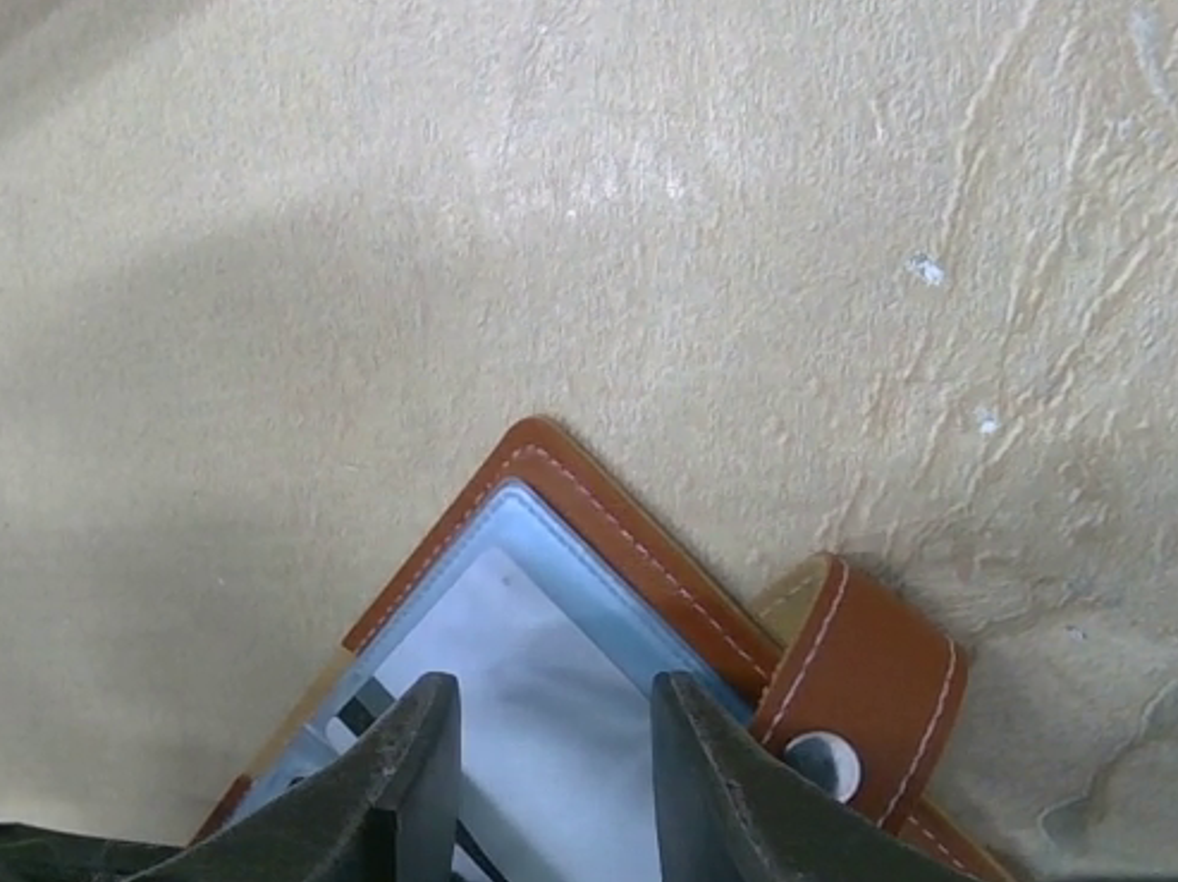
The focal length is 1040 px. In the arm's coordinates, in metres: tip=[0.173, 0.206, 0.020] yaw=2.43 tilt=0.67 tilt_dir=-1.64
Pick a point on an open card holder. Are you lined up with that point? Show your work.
Open card holder: at (589, 505)
Spot straight below the gripper: (576, 674)
Error right in the image ≈ 0.001 m
Error up in the image ≈ 0.026 m
Image right, in the arm's axes = (cos(yaw), sin(yaw)) = (cos(2.43), sin(2.43)) = (-0.757, 0.653)
Image up, in the arm's axes = (-sin(yaw), cos(yaw)) = (-0.653, -0.757)
Move = error right × image right + error up × image up = 0.001 × (-0.757, 0.653) + 0.026 × (-0.653, -0.757) = (-0.018, -0.019) m
Target = tip + move = (0.173, 0.206) + (-0.018, -0.019) = (0.155, 0.187) m
Length of the move = √((-0.018)² + (-0.019)²) = 0.026 m
Lined up (within 0.02 m)? 0.026 ≥ 0.02, so no
